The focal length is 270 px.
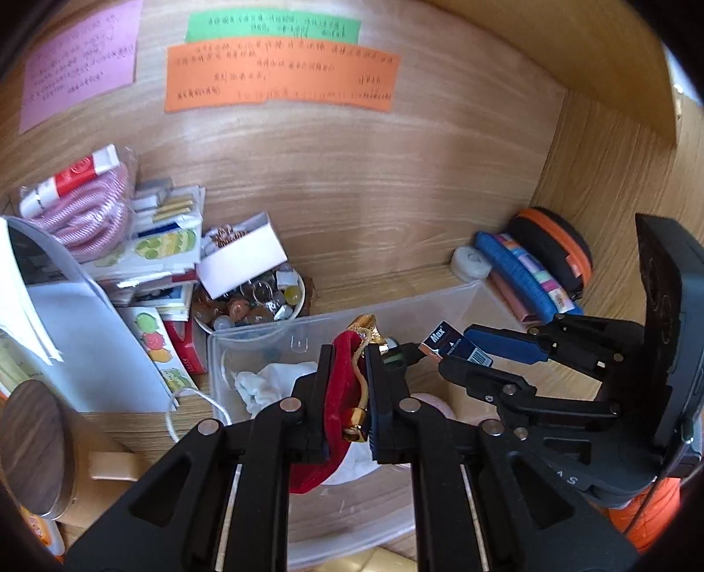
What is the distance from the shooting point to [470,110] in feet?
0.821

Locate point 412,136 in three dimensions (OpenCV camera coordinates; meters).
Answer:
(0.065, -0.160, 0.255)

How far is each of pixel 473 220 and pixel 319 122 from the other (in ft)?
0.897

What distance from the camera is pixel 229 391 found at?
0.157 meters

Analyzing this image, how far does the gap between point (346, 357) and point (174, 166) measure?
0.218m

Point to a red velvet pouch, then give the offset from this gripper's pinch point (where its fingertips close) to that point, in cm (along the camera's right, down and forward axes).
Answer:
(341, 387), offset (-0.3, 0.0, -4.3)

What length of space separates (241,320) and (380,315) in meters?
0.116

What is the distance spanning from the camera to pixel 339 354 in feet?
0.346

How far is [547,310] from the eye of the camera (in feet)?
0.929

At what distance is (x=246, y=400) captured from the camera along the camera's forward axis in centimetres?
16.3

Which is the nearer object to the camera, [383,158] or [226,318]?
[226,318]

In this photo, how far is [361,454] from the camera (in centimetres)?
16.8

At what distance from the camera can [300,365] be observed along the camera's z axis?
19.2cm

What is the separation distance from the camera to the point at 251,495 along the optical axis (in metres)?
0.043

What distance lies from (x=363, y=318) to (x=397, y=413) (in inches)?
2.97

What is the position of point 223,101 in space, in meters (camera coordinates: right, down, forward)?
(-0.106, -0.151, 0.167)

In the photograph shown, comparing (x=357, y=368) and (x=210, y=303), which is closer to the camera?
(x=357, y=368)

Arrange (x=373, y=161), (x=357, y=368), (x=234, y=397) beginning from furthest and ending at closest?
(x=373, y=161) > (x=234, y=397) > (x=357, y=368)
